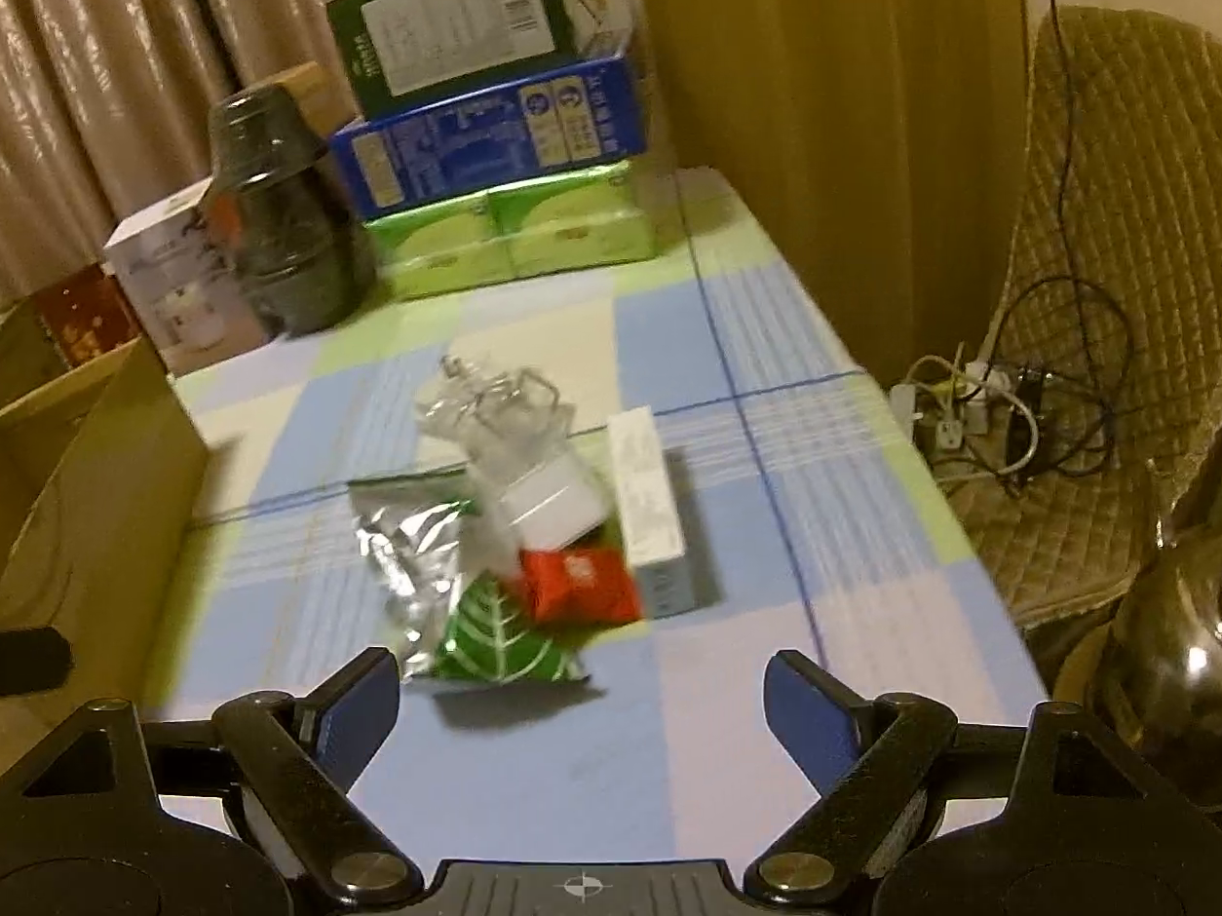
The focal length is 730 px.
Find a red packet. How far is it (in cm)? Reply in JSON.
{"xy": [580, 583], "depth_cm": 35.3}
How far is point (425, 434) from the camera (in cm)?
52.6
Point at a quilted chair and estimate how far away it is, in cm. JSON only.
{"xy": [1160, 281], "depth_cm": 53.3}
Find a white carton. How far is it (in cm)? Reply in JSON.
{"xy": [648, 495], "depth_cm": 36.5}
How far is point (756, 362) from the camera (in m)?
0.491
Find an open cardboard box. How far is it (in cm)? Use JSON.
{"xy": [88, 476], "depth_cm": 40.1}
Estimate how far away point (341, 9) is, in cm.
51.1
